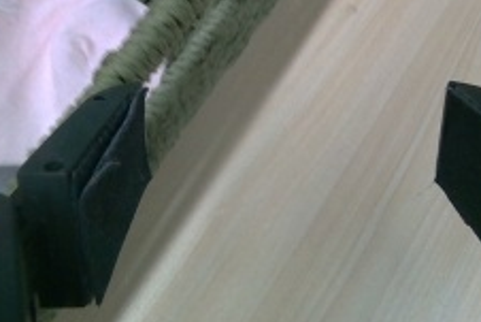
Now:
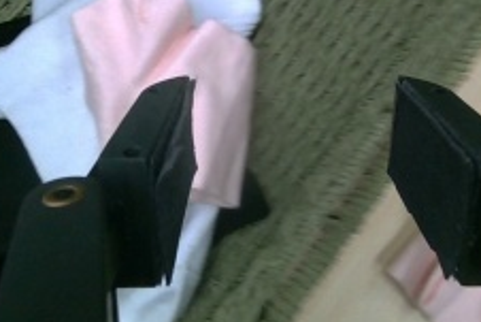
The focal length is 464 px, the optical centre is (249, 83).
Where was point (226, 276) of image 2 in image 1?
hidden
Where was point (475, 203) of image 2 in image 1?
on the gripper
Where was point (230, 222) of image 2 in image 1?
hidden
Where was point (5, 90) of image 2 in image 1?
out of view
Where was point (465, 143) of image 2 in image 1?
on the gripper
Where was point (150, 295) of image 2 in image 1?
out of view
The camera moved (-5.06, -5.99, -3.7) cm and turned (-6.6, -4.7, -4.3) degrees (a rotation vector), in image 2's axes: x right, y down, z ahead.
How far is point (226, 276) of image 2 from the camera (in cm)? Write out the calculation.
Same point in image 1: hidden, so can't triangulate
Estimated depth: about 24.3 cm
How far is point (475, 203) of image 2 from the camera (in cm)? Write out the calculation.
Same point in image 1: it moves with the camera, so can't triangulate
Estimated depth: about 7.2 cm
